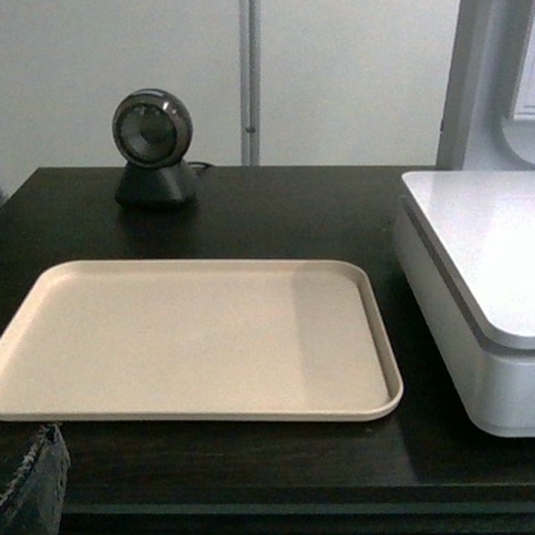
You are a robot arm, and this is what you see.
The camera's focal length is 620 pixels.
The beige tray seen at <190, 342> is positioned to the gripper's left.
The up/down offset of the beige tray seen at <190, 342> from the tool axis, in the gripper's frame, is 20.7 cm down.
